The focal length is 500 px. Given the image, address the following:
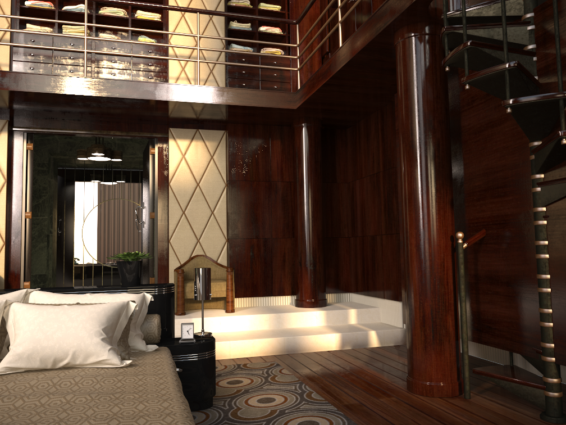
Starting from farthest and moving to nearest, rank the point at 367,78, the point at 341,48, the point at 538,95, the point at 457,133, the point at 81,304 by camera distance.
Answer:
the point at 367,78, the point at 341,48, the point at 457,133, the point at 81,304, the point at 538,95

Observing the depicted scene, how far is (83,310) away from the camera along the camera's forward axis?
2137 mm

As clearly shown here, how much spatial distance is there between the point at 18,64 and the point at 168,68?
143 cm

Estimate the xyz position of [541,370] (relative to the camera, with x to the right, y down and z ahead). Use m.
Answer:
(1.30, 0.79, 2.50)

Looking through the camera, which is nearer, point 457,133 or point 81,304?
point 81,304

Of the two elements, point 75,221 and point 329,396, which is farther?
point 75,221

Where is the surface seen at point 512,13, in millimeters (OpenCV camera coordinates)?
(1208, -1048, 2621)

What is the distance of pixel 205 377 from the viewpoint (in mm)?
2667

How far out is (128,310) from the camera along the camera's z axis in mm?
2297

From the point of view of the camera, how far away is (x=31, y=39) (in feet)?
16.1

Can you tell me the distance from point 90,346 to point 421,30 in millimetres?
2500

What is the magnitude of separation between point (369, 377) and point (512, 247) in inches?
50.6

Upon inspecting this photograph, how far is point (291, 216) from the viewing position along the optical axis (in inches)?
211

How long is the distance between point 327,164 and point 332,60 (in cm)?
177

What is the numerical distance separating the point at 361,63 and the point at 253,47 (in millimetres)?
2475

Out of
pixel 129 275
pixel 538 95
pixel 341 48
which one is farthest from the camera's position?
pixel 341 48

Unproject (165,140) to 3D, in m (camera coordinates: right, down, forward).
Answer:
(-1.25, -0.77, 5.28)

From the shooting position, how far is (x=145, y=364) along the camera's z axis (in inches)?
83.2

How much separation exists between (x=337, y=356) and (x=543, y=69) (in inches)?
100

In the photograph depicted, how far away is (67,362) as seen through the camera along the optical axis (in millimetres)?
2009

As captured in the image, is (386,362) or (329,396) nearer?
(329,396)

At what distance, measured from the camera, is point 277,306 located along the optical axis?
5.14 meters

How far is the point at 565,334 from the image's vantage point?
7.75 feet
